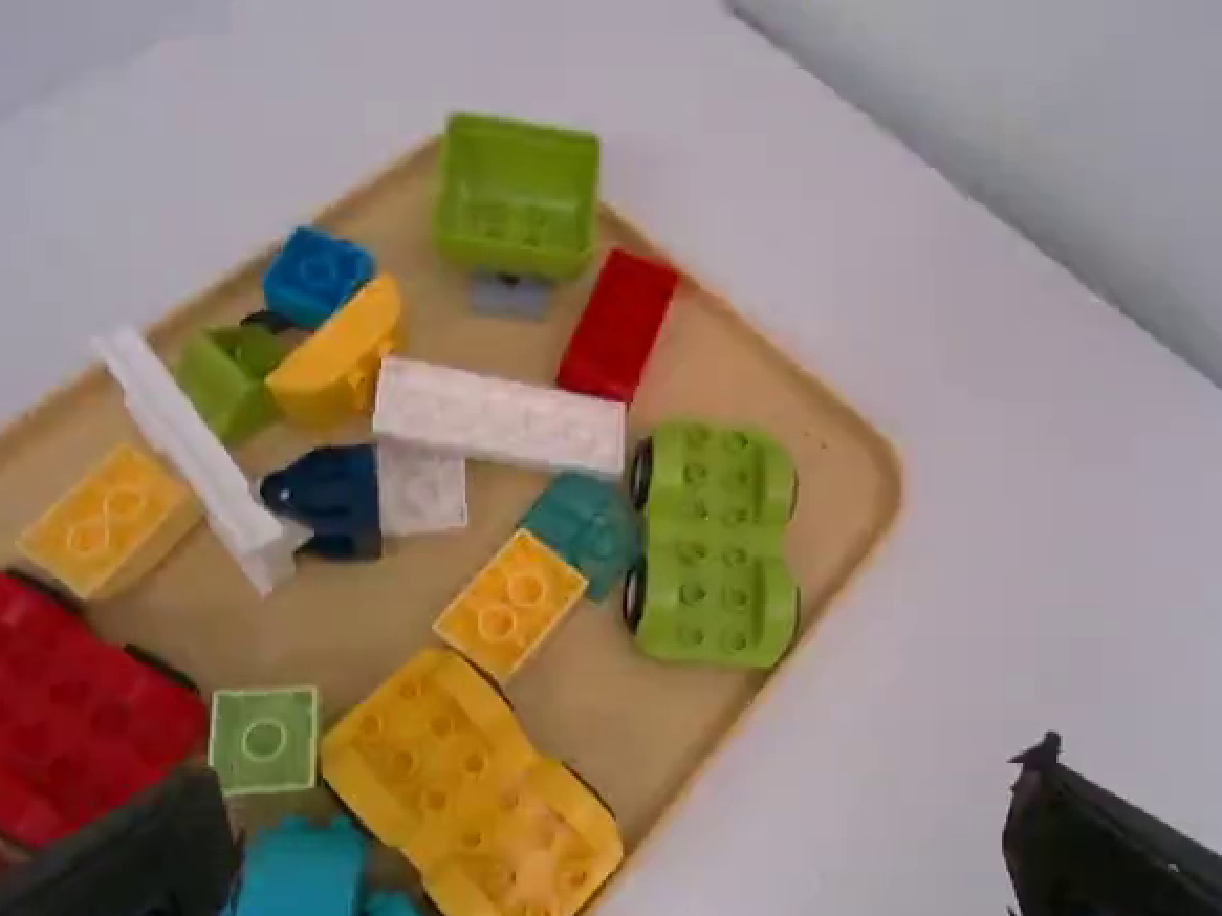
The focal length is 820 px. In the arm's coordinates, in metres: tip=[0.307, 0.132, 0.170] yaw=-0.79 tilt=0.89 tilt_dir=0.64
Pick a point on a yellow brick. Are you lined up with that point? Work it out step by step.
Yellow brick: at (510, 604)
Going straight down, the gripper lands at: (522, 853)
Error right in the picture: about -0.007 m
Error up in the picture: about 0.082 m
Picture right, in the arm's axes = (cos(yaw), sin(yaw)) = (cos(-0.79), sin(-0.79)) = (0.704, -0.710)
Picture up, in the arm's axes = (-sin(yaw), cos(yaw)) = (0.710, 0.704)
Move = error right * picture right + error up * picture up = -0.007 * (0.704, -0.710) + 0.082 * (0.710, 0.704) = (0.053, 0.063) m
Goal = tip + move = (0.307, 0.132) + (0.053, 0.063) = (0.360, 0.195) m
Distance to move = sqrt(0.053^2 + 0.063^2) = 0.082 m
Lined up (within 0.02 m)? 0.082 >= 0.02, so no
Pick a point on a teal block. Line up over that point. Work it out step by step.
Teal block: at (581, 529)
Going straight down, the gripper lands at: (522, 853)
Error right in the picture: about 0.018 m
Error up in the picture: about 0.115 m
Picture right, in the arm's axes = (cos(yaw), sin(yaw)) = (cos(-0.79), sin(-0.79)) = (0.704, -0.710)
Picture up, in the arm's axes = (-sin(yaw), cos(yaw)) = (0.710, 0.704)
Move = error right * picture right + error up * picture up = 0.018 * (0.704, -0.710) + 0.115 * (0.710, 0.704) = (0.094, 0.068) m
Goal = tip + move = (0.307, 0.132) + (0.094, 0.068) = (0.401, 0.200) m
Distance to move = sqrt(0.094^2 + 0.068^2) = 0.116 m
Lined up to begin with (within 0.02 m)? 0.116 >= 0.02, so no
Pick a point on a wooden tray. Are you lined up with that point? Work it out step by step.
Wooden tray: at (852, 487)
Going straight down, the gripper lands at: (522, 853)
Error right in the picture: about 0.137 m
Error up in the picture: about 0.146 m
Picture right, in the arm's axes = (cos(yaw), sin(yaw)) = (cos(-0.79), sin(-0.79)) = (0.704, -0.710)
Picture up, in the arm's axes = (-sin(yaw), cos(yaw)) = (0.710, 0.704)
Move = error right * picture right + error up * picture up = 0.137 * (0.704, -0.710) + 0.146 * (0.710, 0.704) = (0.200, 0.006) m
Goal = tip + move = (0.307, 0.132) + (0.200, 0.006) = (0.507, 0.138) m
Distance to move = sqrt(0.200^2 + 0.006^2) = 0.200 m
Lined up (within 0.02 m)? 0.200 >= 0.02, so no
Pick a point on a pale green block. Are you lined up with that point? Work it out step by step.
Pale green block: at (265, 738)
Going straight down, the gripper lands at: (522, 853)
Error right in the picture: about -0.083 m
Error up in the picture: about 0.033 m
Picture right, in the arm's axes = (cos(yaw), sin(yaw)) = (cos(-0.79), sin(-0.79)) = (0.704, -0.710)
Picture up, in the arm's axes = (-sin(yaw), cos(yaw)) = (0.710, 0.704)
Move = error right * picture right + error up * picture up = -0.083 * (0.704, -0.710) + 0.033 * (0.710, 0.704) = (-0.035, 0.082) m
Goal = tip + move = (0.307, 0.132) + (-0.035, 0.082) = (0.272, 0.214) m
Distance to move = sqrt((-0.035)^2 + 0.082^2) = 0.089 m
Lined up (within 0.02 m)? 0.089 >= 0.02, so no
